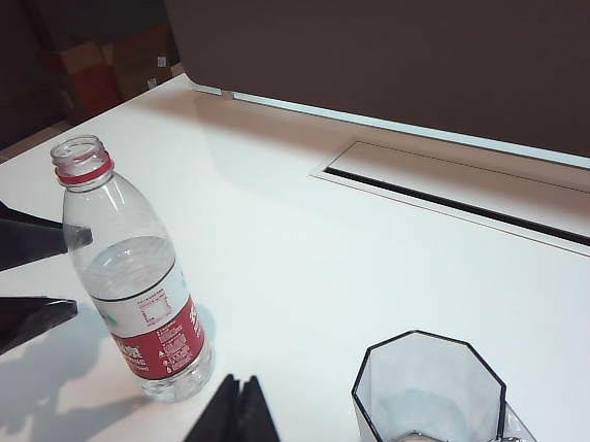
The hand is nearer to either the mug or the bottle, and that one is the bottle.
